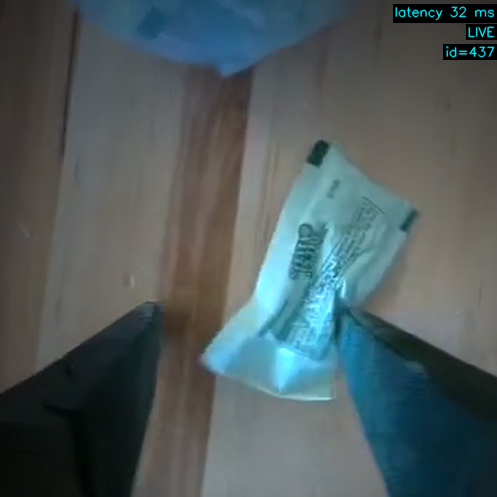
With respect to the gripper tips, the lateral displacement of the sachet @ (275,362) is 0.4 cm right.
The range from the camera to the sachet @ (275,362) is 10.5 cm.
